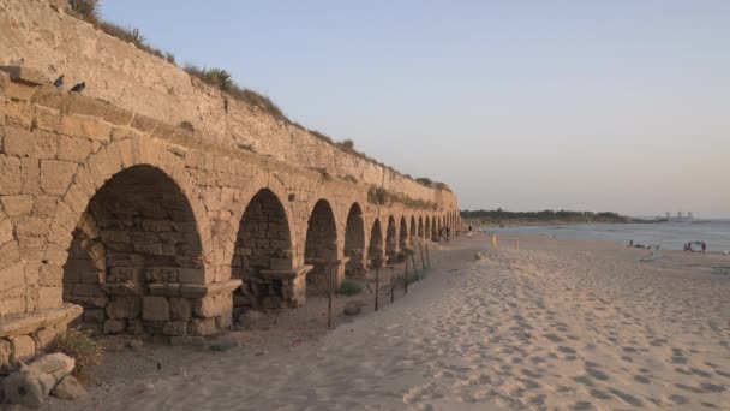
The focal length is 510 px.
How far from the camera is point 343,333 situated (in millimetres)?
7059

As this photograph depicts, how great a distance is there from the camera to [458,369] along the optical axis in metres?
4.82

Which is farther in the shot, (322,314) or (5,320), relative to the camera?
(322,314)

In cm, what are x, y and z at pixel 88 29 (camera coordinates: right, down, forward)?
(-284, -180, 518)

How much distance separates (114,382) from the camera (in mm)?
5383

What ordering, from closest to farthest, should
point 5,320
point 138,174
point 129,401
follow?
point 5,320 → point 129,401 → point 138,174

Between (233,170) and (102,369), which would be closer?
(102,369)

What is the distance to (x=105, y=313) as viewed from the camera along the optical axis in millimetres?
6633

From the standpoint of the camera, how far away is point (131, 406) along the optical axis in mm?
4703

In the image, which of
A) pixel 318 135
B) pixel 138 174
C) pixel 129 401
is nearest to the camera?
pixel 129 401

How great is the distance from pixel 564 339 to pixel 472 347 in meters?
1.26

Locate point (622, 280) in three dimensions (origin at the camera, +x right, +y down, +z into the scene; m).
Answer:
(7.19, 2.09, 14.10)

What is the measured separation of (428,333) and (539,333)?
138 centimetres

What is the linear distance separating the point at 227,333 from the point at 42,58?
13.5 feet

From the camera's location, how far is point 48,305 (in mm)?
4242

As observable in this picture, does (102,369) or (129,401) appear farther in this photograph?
(102,369)

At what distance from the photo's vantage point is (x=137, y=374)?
577 centimetres

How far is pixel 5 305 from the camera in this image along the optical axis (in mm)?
3904

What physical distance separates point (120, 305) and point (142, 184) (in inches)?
70.3

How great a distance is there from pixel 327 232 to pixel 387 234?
7.10 m

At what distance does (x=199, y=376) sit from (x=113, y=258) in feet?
7.04

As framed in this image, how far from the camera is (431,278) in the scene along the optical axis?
13484mm

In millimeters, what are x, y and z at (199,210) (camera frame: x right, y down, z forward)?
(-2086, 68, 6387)
